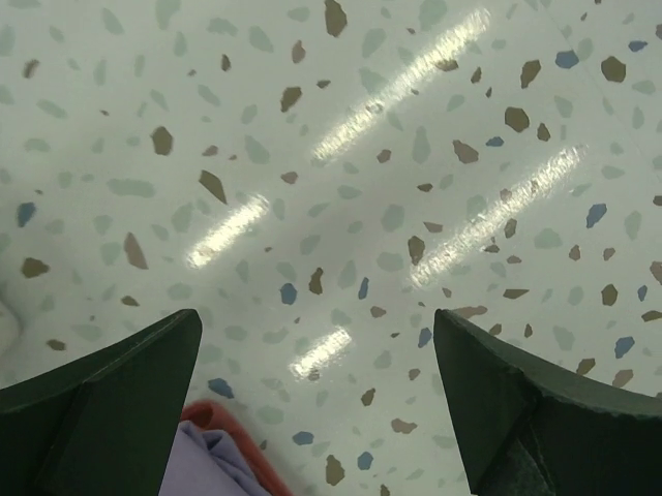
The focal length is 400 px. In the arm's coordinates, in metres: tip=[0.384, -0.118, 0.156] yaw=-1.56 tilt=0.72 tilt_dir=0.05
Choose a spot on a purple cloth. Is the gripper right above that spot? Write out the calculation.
Purple cloth: at (208, 465)
Going straight down, the gripper lands at: (331, 261)
Error right in the image ≈ -0.075 m
Error up in the image ≈ -0.123 m
Image right, in the arm's axes = (cos(yaw), sin(yaw)) = (cos(-1.56), sin(-1.56)) = (0.011, -1.000)
Image up, in the arm's axes = (-sin(yaw), cos(yaw)) = (1.000, 0.011)
Move = error right × image right + error up × image up = -0.075 × (0.011, -1.000) + (-0.123) × (1.000, 0.011) = (-0.124, 0.074) m
Goal = tip + move = (0.384, -0.118) + (-0.124, 0.074) = (0.260, -0.044) m
Distance to move = √((-0.124)² + 0.074²) = 0.144 m
Lined up (within 0.02 m)? 0.144 ≥ 0.02, so no
